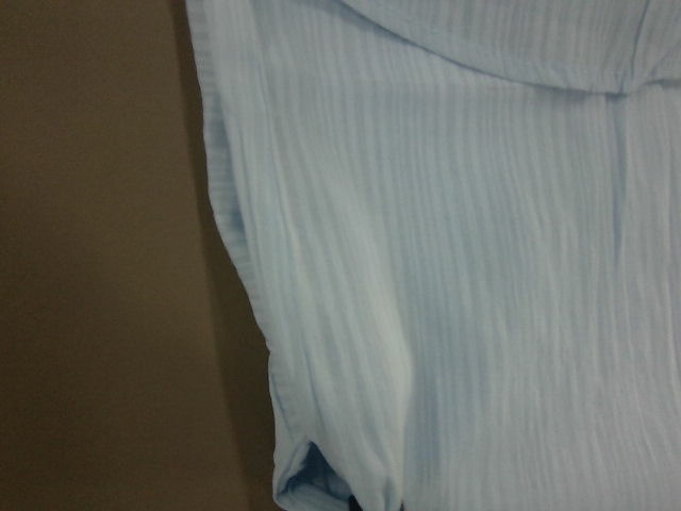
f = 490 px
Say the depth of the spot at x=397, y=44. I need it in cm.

18.4

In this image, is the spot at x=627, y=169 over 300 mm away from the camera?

no

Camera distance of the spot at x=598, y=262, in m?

0.196

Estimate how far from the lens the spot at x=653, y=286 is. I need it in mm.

200

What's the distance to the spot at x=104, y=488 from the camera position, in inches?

6.5

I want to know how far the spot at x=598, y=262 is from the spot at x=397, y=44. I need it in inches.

4.5

